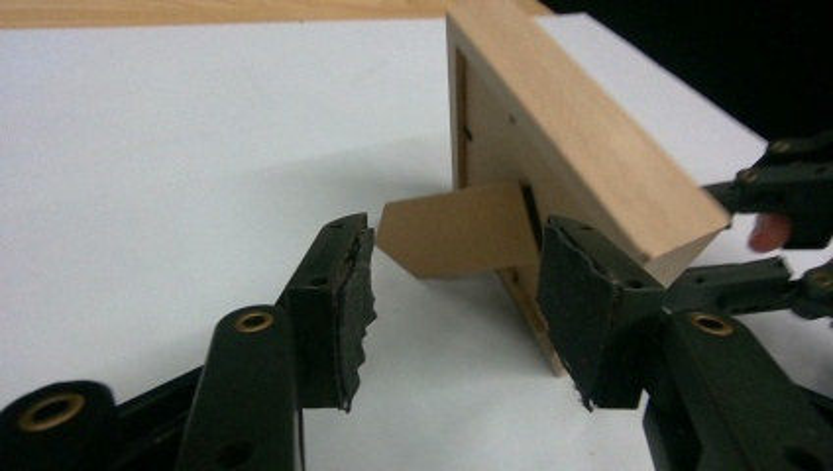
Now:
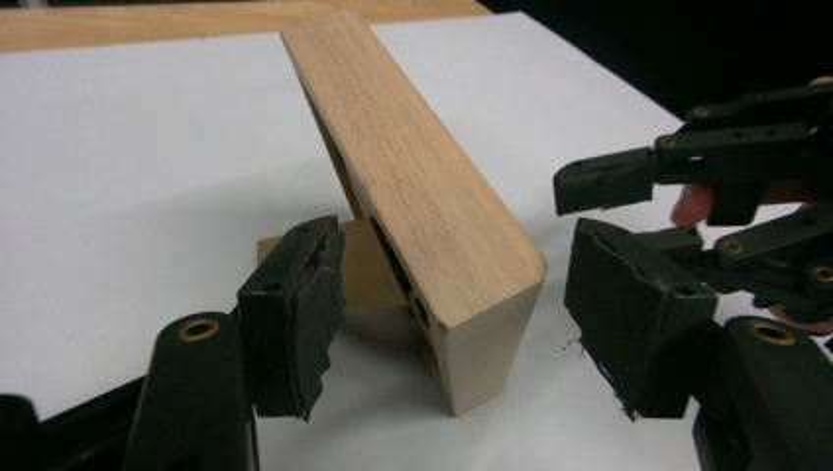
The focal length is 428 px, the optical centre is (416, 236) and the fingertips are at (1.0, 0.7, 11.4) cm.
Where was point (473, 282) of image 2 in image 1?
[667, 223]
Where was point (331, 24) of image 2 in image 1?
[493, 6]
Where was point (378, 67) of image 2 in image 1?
[545, 46]
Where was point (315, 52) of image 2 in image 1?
[483, 29]
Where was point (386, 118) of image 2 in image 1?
[563, 87]
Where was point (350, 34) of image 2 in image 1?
[514, 16]
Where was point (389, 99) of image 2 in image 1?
[562, 72]
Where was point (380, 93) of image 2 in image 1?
[552, 66]
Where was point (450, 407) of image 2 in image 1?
[552, 367]
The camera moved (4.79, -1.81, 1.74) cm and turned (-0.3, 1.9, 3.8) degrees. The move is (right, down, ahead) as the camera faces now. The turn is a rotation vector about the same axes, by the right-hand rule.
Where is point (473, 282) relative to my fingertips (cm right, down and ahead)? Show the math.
Same point in image 1: (667, 223)
Lens distortion: small
With the camera's turn undone = (667, 223) rotated by (0.3, -1.9, -3.8) degrees = (647, 205)
Shift in x = 647 - 473 = 174 px
Pixels from centre = 647 - 416 = 231 px
Depth = (focal length * move right - pixels from centre * move ahead) / shift = (428 * 4.79 - 231 * 1.74) / 174 = (2050.12 - 401.94) / 174 = 1648.18 / 174 = 9.5 cm
Right of the camera = (x - centre x) * depth / focal length = (473 - 416) * 9.5 / 428 = 1.3 cm
Down from the camera = (y - centre y) * depth / focal length = (282 - 236) * 9.5 / 428 = 1.0 cm
Offset = (right, down, depth) - fingertips = (1.3, 1.0, 9.5) - (1.0, 0.7, 11.4) = (0.3, 0.3, -1.9) cm
Is that point where the fingertips would close? yes
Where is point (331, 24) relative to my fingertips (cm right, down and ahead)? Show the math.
Same point in image 1: (493, 6)
Lens distortion: small
With the camera's turn undone = (493, 6) rotated by (0.3, -1.9, -3.8) degrees = (463, 0)
Shift in x = 463 - 331 = 132 px
Pixels from centre = 463 - 416 = 47 px
Depth = (focal length * move right - pixels from centre * move ahead) / shift = (428 * 4.79 - 47 * 1.74) / 132 = (2050.12 - 81.78) / 132 = 1968.34 / 132 = 14.9 cm
Right of the camera = (x - centre x) * depth / focal length = (331 - 416) * 14.9 / 428 = -3.0 cm
Down from the camera = (y - centre y) * depth / focal length = (24 - 236) * 14.9 / 428 = -7.4 cm
Offset = (right, down, depth) - fingertips = (-3.0, -7.4, 14.9) - (1.0, 0.7, 11.4) = (-4.0, -8.1, 3.5) cm
Is that point where the fingertips would close? no
